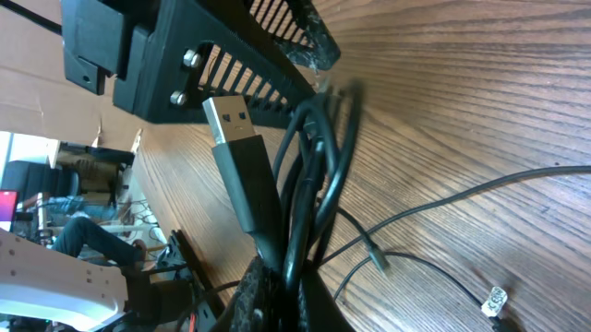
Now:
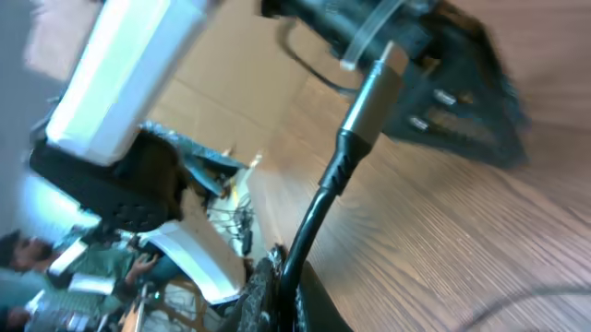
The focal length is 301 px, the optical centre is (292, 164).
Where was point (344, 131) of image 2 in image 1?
moved
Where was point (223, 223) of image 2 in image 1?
[140, 215]
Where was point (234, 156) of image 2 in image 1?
[106, 145]
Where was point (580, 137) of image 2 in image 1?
[420, 52]
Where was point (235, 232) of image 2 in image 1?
[153, 221]
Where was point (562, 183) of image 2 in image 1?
[412, 102]
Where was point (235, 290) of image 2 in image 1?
[115, 305]
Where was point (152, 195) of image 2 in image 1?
moved
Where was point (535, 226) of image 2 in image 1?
[396, 151]
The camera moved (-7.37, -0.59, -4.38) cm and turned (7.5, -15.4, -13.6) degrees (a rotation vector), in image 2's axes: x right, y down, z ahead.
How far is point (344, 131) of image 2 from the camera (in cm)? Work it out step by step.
Same point in image 1: it moved, so can't triangulate
Depth by eye ≈ 8.7 cm
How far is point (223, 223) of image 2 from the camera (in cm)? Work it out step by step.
Same point in image 1: (140, 215)
Lens distortion: small
Corrected for the turn = (140, 215) rotated by (-7.5, 15.4, 13.6) degrees = (217, 224)
Parallax in x = 217 − 223 = -6 px, too small to triangulate
Depth by eye ≈ 347.9 cm
